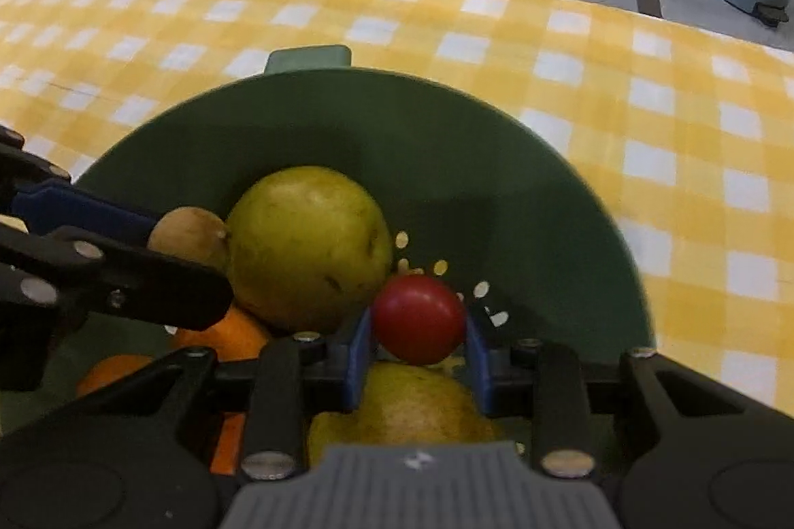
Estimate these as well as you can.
Input: If this photo were placed immediately to the right of another photo, would the small brown round fruit located at (190,233) be closer to the join than to this photo's outer edge?
Output: yes
Input: If a printer prints this photo starting from its top edge, which of the small brown round fruit located at (190,233) or the small red tomato located at (419,318) gets printed first?
Output: the small brown round fruit
Input: If someone viewed this photo upside down, would the small brown round fruit located at (190,233) look higher than the small red tomato located at (419,318) to them?
Output: no
Input: If this photo were rotated 180 degrees, would the small red tomato located at (419,318) end up to the right or left of the small brown round fruit located at (190,233)?
Output: left
